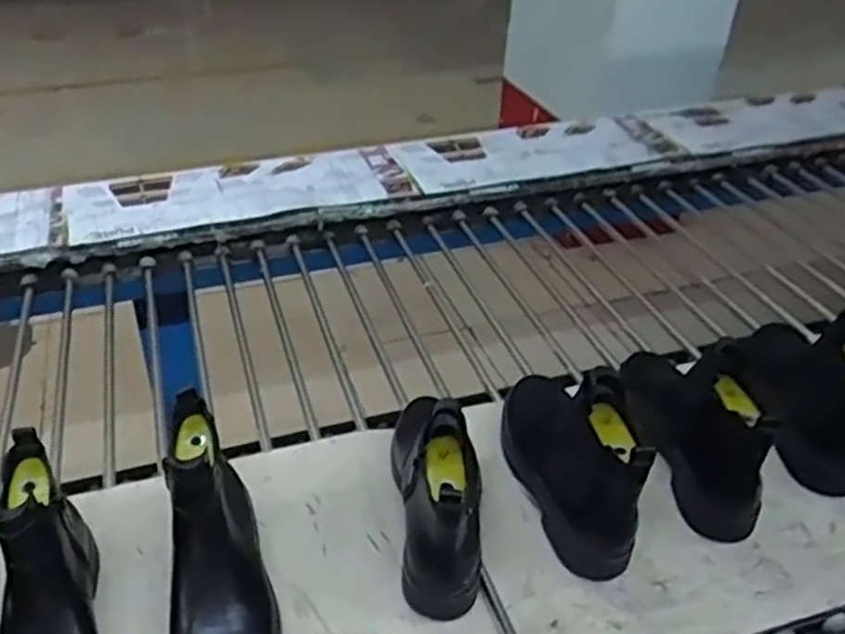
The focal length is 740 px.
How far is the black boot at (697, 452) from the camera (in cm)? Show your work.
Opposite edges: (643, 352), (738, 541)
True span ≈ 22.7 cm
Span in the image = √((738 − 643)² + (541 − 352)²) = 212 px
Depth = focal length × true span / span in the image = 740 × 22.7 / 212 = 79.2 cm
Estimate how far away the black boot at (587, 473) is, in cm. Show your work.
Opposite edges: (525, 377), (621, 573)
True span ≈ 22.1 cm
Span in the image = √((621 − 525)² + (573 − 377)²) = 218 px
Depth = focal length × true span / span in the image = 740 × 22.1 / 218 = 75.0 cm
